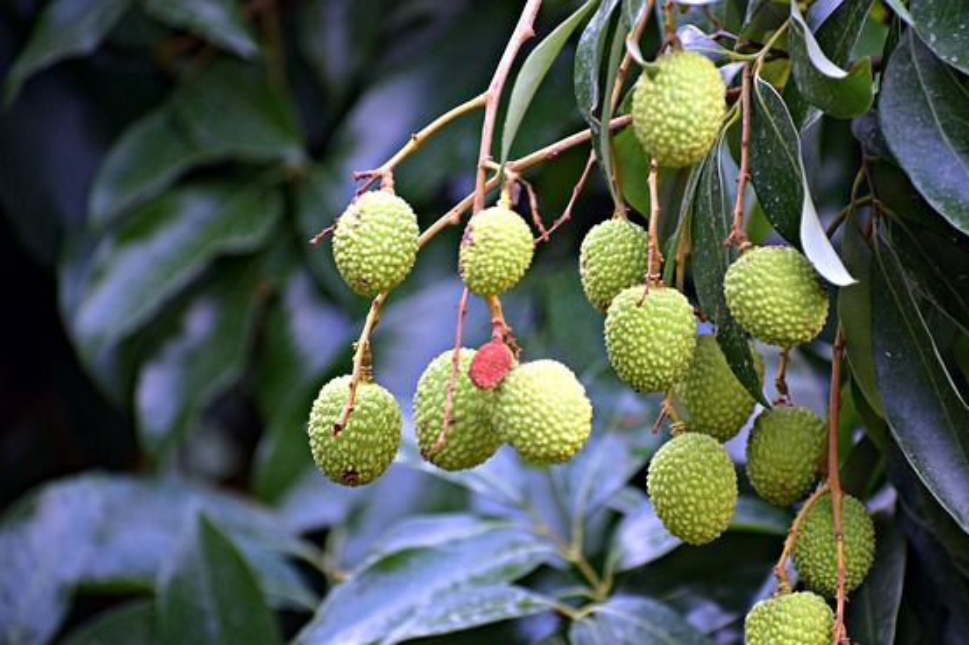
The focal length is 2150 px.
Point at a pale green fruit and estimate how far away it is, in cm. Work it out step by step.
Location: (463, 416)
Endpoints: (444, 353), (465, 468)
Size in pixels = √((465 - 444)² + (468 - 353)²) = 117 px
Actual size ≈ 3.3 cm
Distance from the camera = focal length × actual size / size in pixels = 2150 × 3.3 / 117 = 60.6 cm
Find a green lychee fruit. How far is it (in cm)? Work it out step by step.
Location: (679, 107)
Endpoints: (670, 165), (687, 51)
Size in pixels = √((687 - 670)² + (165 - 51)²) = 115 px
Actual size ≈ 3.0 cm
Distance from the camera = focal length × actual size / size in pixels = 2150 × 3.0 / 115 = 56.1 cm
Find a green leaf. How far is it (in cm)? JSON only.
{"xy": [934, 412], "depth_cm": 59.0}
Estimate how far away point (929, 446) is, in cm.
58.7
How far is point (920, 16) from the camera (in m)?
0.569
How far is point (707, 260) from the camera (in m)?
0.602
